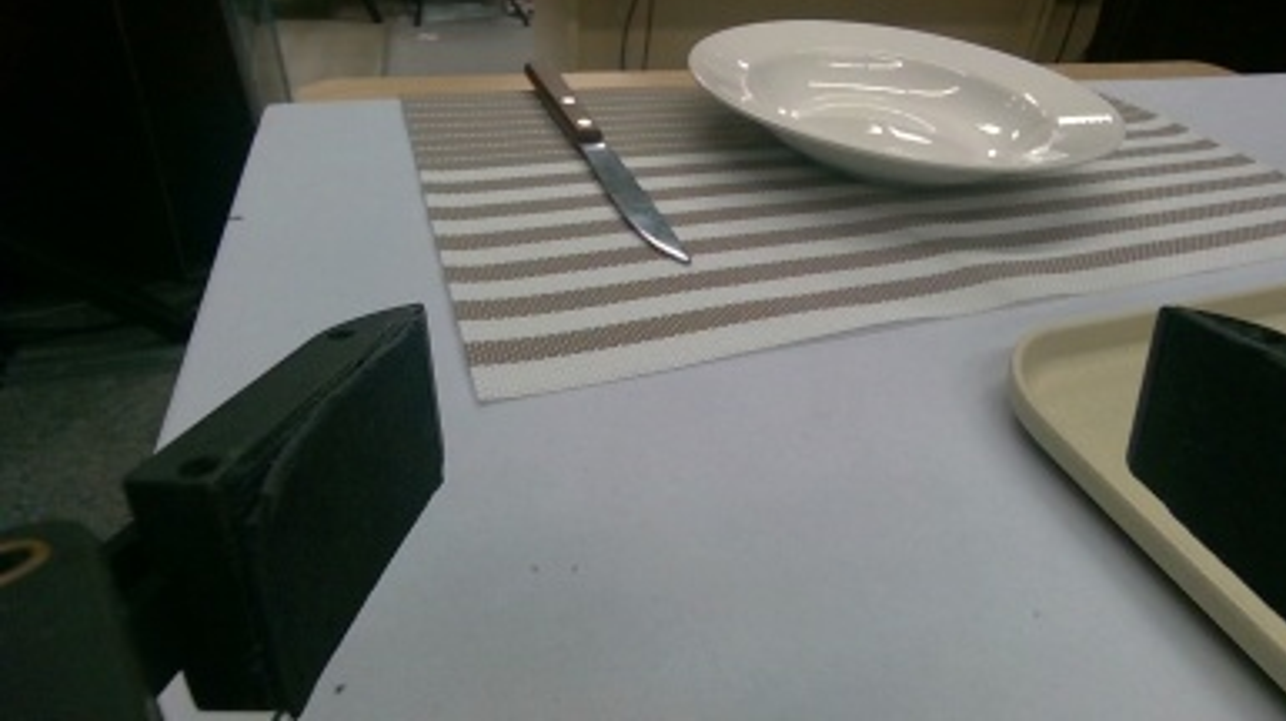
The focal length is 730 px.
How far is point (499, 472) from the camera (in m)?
0.182
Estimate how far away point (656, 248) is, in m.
0.273
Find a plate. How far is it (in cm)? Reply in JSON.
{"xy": [923, 111], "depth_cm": 40.9}
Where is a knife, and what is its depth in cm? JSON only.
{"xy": [616, 178], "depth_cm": 31.4}
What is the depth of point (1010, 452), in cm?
20.4
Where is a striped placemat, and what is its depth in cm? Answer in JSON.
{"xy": [833, 255], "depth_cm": 28.2}
